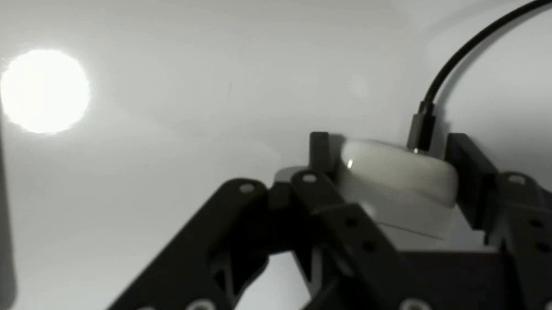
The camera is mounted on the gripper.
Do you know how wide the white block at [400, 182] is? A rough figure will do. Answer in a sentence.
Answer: To grasp the white block at [400, 182], the gripper must open about 0.03 m.
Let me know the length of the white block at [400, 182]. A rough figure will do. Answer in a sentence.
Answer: Measured along its longest side, the white block at [400, 182] is about 0.04 m.
